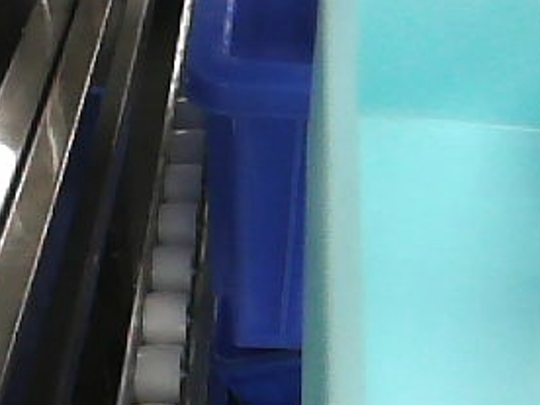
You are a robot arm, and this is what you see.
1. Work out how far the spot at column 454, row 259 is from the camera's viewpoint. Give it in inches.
9 inches
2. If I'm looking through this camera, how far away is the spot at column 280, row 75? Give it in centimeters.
35 centimeters
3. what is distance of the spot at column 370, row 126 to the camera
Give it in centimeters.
27 centimeters
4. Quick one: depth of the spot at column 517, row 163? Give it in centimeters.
24 centimeters
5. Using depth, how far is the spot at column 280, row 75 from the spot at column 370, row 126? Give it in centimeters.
8 centimeters
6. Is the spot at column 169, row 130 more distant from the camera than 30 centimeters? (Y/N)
Y
